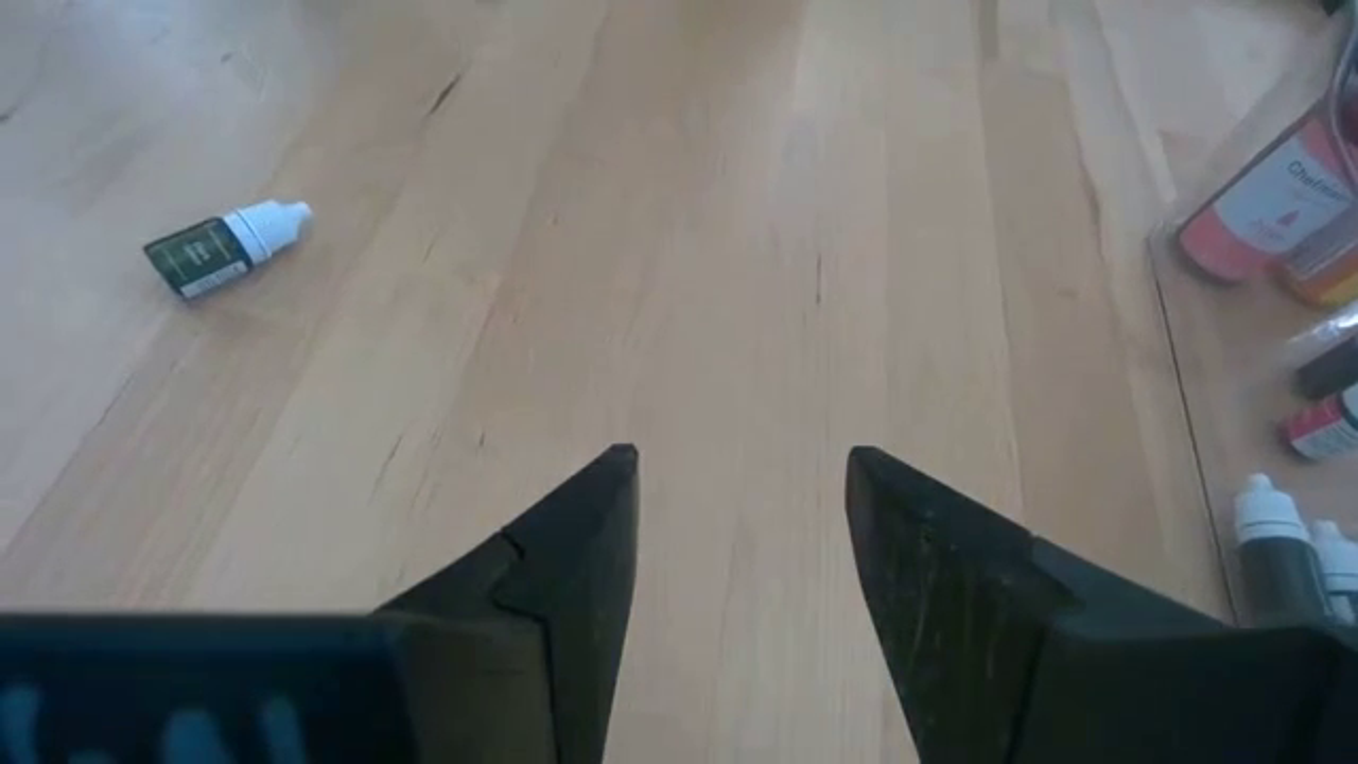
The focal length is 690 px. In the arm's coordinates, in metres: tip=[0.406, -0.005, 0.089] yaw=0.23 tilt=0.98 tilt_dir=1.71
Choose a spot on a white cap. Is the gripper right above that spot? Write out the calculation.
White cap: pixel (1265, 508)
Spot straight below the gripper: (664, 647)
Error right in the picture ≈ 0.182 m
Error up in the picture ≈ 0.043 m
Picture right, in the arm's axes = (cos(yaw), sin(yaw)) = (cos(0.23), sin(0.23)) = (0.974, 0.228)
Picture up, in the arm's axes = (-sin(yaw), cos(yaw)) = (-0.228, 0.974)
Move = error right × picture right + error up × picture up = 0.182 × (0.974, 0.228) + 0.043 × (-0.228, 0.974) = (0.167, 0.083) m
Target = tip + move = (0.406, -0.005) + (0.167, 0.083) = (0.573, 0.078) m
Length of the move = √(0.167² + 0.083²) = 0.186 m
Lined up (within 0.02 m)? 0.186 ≥ 0.02, so no
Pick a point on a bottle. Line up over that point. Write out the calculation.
Bottle: pixel (209, 253)
Spot straight below the gripper: (664, 647)
Error right in the picture ≈ -0.148 m
Error up in the picture ≈ 0.105 m
Picture right, in the arm's axes = (cos(yaw), sin(yaw)) = (cos(0.23), sin(0.23)) = (0.974, 0.228)
Picture up, in the arm's axes = (-sin(yaw), cos(yaw)) = (-0.228, 0.974)
Move = error right × picture right + error up × picture up = -0.148 × (0.974, 0.228) + 0.105 × (-0.228, 0.974) = (-0.168, 0.069) m
Target = tip + move = (0.406, -0.005) + (-0.168, 0.069) = (0.238, 0.064) m
Length of the move = √((-0.168)² + 0.069²) = 0.182 m
Lined up before moving (within 0.02 m)? 0.182 ≥ 0.02, so no
